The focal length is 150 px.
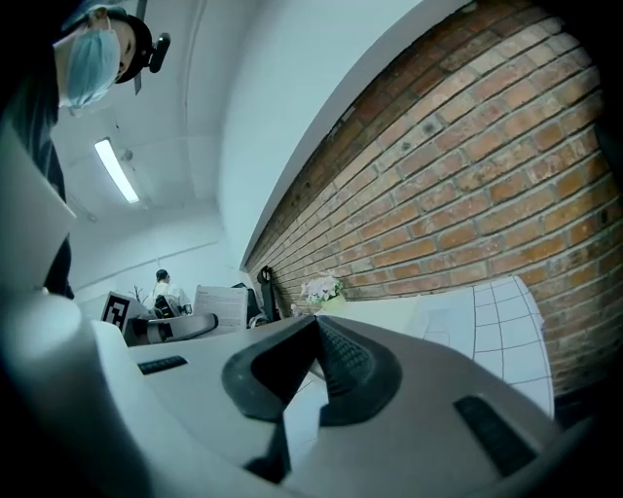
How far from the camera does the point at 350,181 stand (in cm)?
53.3

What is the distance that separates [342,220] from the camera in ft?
2.048

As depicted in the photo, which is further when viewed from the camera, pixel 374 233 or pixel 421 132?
pixel 374 233

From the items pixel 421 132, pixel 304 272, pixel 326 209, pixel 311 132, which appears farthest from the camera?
pixel 304 272

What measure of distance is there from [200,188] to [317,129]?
3.035 m

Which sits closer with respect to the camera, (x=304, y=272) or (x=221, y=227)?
(x=304, y=272)

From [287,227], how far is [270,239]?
40.0 centimetres

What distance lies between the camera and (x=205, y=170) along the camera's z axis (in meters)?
2.072

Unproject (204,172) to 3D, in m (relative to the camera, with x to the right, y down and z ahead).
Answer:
(-1.925, -1.300, 2.098)

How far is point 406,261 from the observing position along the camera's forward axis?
1.476ft

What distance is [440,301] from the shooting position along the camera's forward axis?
0.335m

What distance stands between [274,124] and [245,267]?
2.791 meters

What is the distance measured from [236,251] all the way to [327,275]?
6.957 feet

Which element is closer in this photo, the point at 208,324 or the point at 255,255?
the point at 208,324

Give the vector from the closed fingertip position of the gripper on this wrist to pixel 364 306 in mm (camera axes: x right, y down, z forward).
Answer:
(159, 130, 302)

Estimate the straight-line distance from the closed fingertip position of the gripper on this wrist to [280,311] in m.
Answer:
1.885

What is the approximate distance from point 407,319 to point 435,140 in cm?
45.7

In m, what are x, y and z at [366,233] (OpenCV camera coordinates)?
(0.204, -0.047, 0.548)

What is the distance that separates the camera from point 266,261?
162.4 cm

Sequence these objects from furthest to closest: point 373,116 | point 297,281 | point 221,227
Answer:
point 221,227 > point 297,281 > point 373,116

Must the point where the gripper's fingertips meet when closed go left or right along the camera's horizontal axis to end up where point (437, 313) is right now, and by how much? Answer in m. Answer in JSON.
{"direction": "right", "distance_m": 0.331}

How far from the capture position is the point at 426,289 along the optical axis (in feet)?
1.343

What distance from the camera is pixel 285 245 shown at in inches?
43.96

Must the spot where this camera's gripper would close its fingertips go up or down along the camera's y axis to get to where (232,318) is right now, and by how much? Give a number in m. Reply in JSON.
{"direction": "down", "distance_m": 0.059}

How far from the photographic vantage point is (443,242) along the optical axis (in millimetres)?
344

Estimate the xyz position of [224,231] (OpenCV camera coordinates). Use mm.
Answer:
(-1910, -320, 2859)

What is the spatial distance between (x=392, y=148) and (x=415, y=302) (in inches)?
17.45
